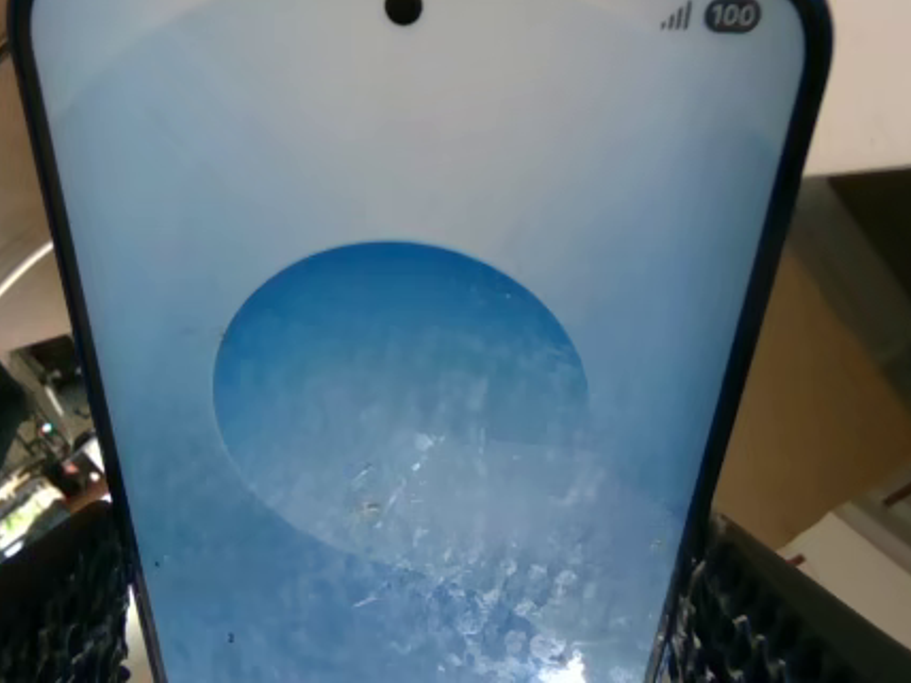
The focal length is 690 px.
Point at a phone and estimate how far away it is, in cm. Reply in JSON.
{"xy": [422, 158], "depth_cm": 6.8}
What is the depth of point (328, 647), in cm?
9.4
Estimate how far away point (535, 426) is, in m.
0.079
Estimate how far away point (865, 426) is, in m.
0.852
